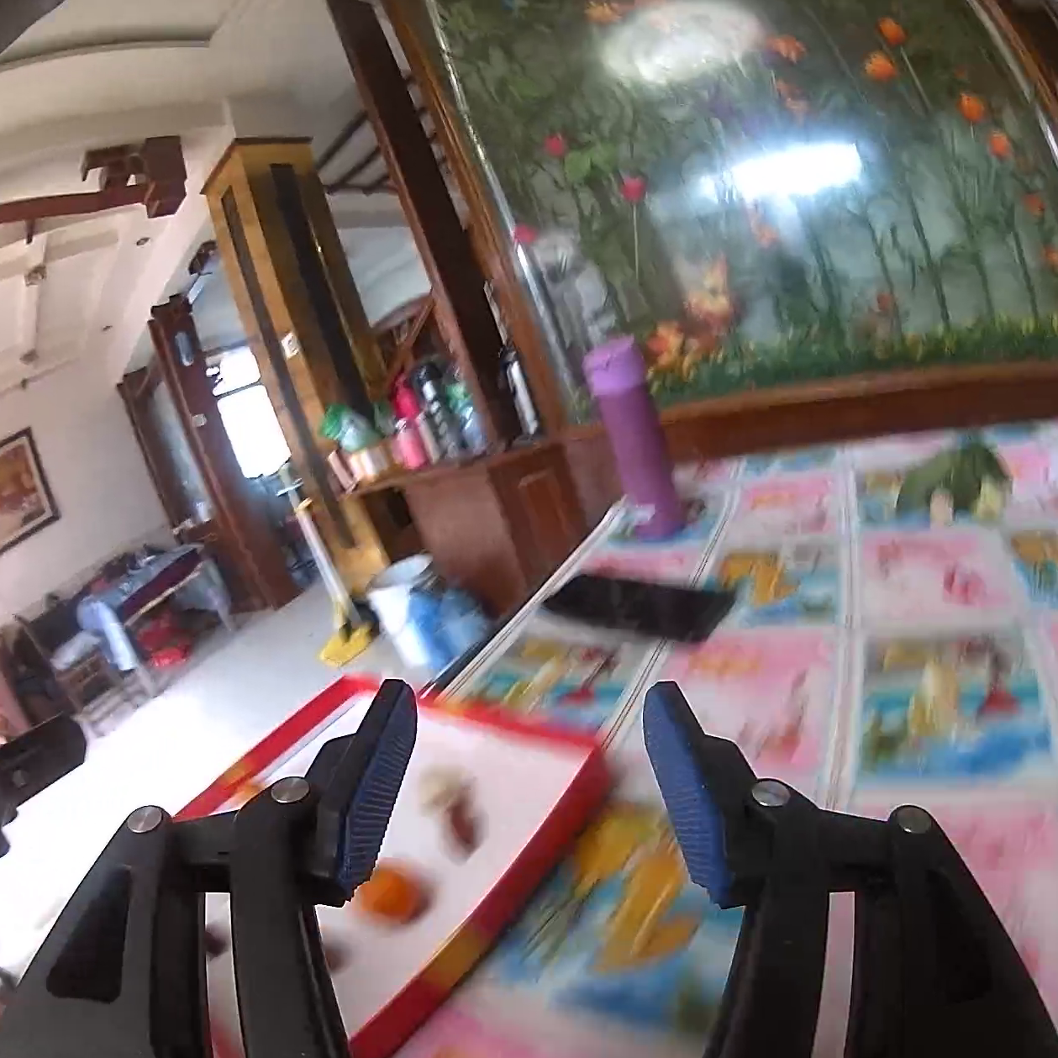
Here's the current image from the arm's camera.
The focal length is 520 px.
Test: the purple bottle at (613, 370) width greater than 0.1 m? Reply YES or NO. -> NO.
The purple bottle at (613, 370) or the red-rimmed white tray: which one is farther away from the camera? -> I'd go with the purple bottle.
What's the straight distance from the black phone at (674, 613) over to the red-rimmed white tray at (529, 783)? No need to be exact. -> Around 0.19 m.
So how far away from us is the black phone in this picture? No need to be exact. -> It's roughly 0.40 m from the lens.
